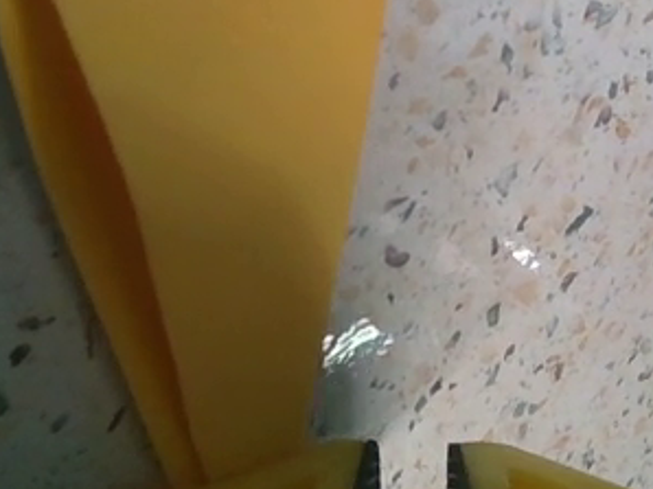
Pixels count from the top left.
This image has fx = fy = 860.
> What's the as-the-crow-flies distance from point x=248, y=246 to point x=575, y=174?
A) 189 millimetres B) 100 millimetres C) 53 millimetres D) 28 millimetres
C) 53 millimetres
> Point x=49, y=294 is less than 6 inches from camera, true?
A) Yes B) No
A) Yes
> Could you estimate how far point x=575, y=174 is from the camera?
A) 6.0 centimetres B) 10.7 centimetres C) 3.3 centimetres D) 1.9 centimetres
B) 10.7 centimetres
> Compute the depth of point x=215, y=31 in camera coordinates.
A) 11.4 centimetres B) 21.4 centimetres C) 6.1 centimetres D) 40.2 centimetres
C) 6.1 centimetres
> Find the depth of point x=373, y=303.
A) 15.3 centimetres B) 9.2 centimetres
B) 9.2 centimetres
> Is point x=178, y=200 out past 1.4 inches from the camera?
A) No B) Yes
B) Yes
